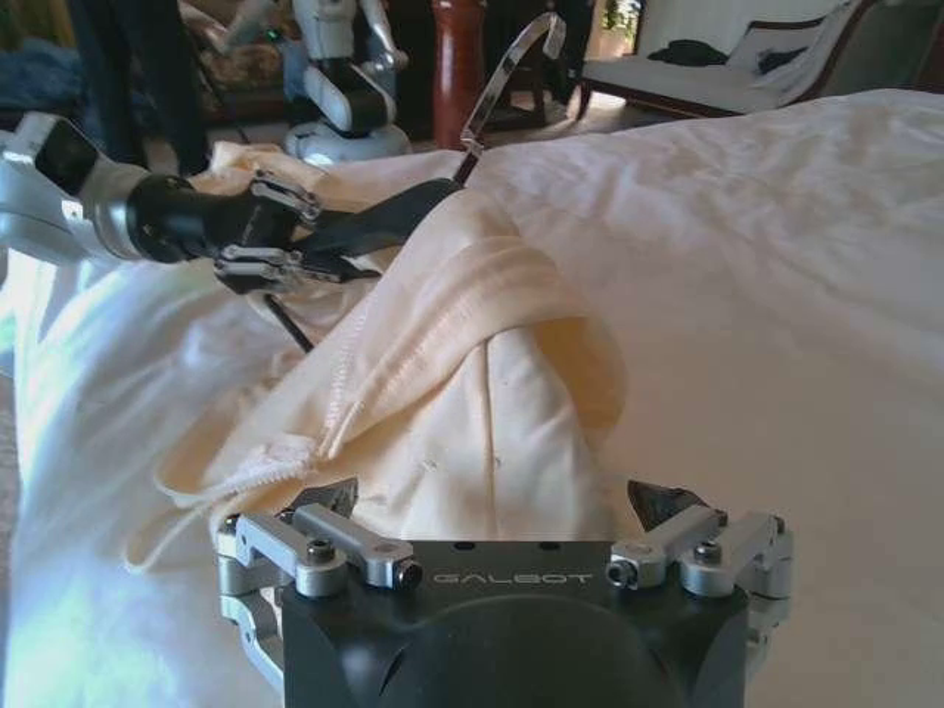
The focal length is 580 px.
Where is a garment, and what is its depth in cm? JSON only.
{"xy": [115, 30], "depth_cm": 202.7}
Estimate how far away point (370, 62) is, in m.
2.76
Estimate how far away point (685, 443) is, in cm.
37.8
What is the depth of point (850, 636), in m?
0.26
